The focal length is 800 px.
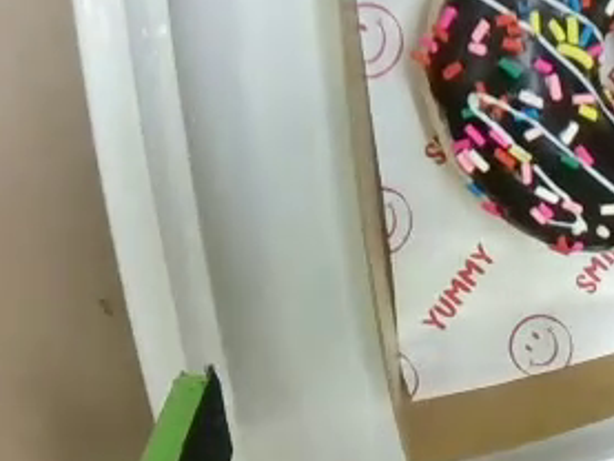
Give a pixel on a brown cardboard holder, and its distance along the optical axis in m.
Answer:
(584,411), 0.197 m

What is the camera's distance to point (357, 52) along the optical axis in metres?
0.174

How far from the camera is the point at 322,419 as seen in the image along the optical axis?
20.5cm

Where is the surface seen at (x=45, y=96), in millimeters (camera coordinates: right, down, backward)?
(-62, -30, -179)

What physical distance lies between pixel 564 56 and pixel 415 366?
3.44 inches

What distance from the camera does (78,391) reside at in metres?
0.202

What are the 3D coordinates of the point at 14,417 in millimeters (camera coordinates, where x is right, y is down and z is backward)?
(-78, 51, -201)

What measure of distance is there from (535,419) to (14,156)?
5.68 inches

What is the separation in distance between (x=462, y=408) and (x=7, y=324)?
0.117 m

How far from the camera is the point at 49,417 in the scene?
0.665 ft

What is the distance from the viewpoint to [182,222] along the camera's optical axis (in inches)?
6.68

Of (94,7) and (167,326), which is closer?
(94,7)

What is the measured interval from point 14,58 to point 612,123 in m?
0.136

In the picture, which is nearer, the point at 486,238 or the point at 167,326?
the point at 167,326

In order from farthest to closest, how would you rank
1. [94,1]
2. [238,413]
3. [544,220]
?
[238,413], [544,220], [94,1]

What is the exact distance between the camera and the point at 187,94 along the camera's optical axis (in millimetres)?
171

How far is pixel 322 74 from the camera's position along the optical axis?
0.181 metres

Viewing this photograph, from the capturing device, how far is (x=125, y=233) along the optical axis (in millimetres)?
166
